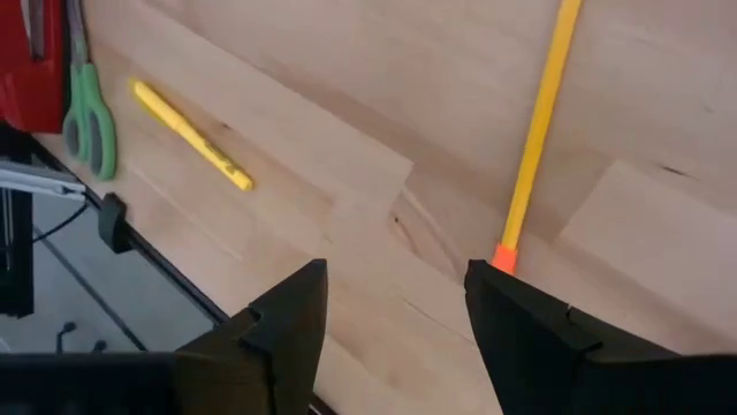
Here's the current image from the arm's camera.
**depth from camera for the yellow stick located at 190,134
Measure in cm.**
~27.3 cm

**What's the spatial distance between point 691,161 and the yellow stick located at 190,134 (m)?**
~0.289 m

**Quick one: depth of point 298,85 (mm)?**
~227 mm

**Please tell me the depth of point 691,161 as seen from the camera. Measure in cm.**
~14.6 cm

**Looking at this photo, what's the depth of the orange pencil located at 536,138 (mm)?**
~167 mm

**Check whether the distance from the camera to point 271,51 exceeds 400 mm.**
nope

